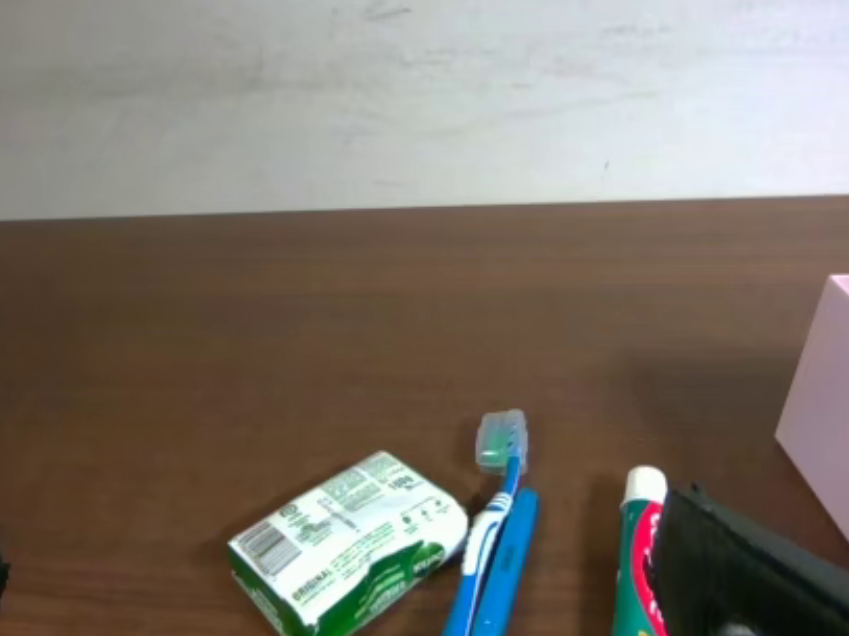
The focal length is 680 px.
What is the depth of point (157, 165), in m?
0.642
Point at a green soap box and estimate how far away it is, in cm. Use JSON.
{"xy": [347, 551], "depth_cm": 25.8}
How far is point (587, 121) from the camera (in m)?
0.572
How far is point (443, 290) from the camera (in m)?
0.492
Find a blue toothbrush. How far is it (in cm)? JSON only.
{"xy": [491, 536], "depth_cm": 27.8}
